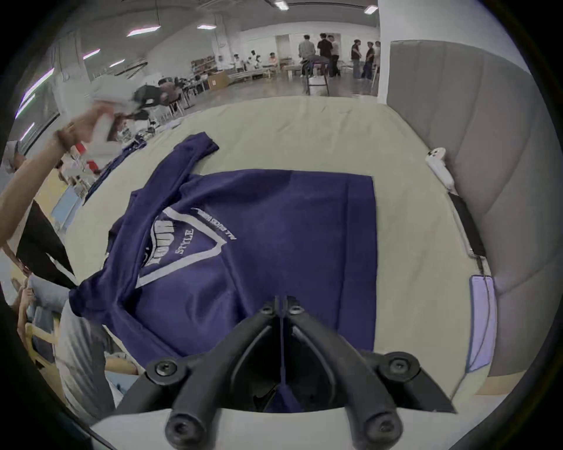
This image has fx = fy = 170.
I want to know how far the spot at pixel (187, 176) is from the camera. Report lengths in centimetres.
Approximately 35.1 centimetres.
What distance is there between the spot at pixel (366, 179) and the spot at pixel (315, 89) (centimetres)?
Approximately 287.6 centimetres.
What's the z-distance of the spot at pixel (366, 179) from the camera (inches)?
Approximately 11.1 inches.
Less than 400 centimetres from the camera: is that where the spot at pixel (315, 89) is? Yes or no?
Yes.
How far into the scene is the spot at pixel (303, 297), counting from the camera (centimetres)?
Approximately 18.3 centimetres.
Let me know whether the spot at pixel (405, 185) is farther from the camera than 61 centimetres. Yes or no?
No.
